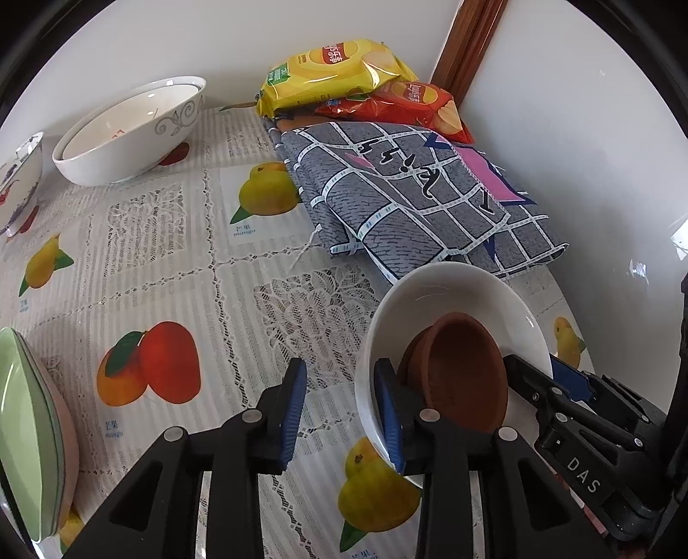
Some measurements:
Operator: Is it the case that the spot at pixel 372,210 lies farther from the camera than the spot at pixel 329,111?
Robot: no
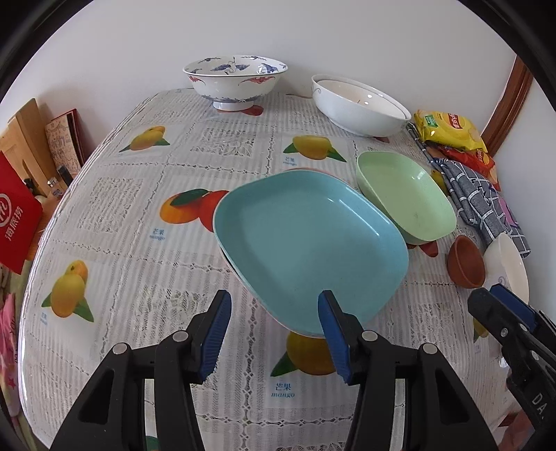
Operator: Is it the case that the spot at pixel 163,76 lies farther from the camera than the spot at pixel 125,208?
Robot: yes
